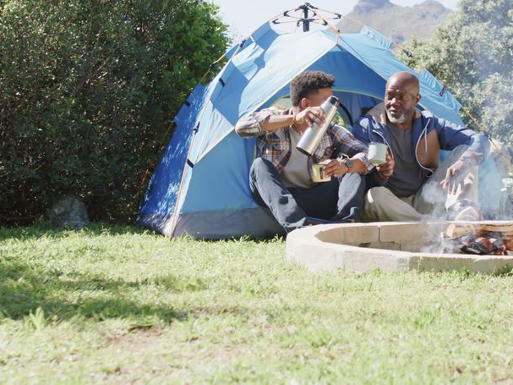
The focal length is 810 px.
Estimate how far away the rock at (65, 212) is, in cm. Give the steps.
Edge pixels: (47, 216), (88, 216)
Physical span ≈ 33.6 cm
Span in the image = 88 − 47 = 41 px
Distance = focal length × physical span / span in the image = 810 × 33.6 / 41 = 663.8 cm
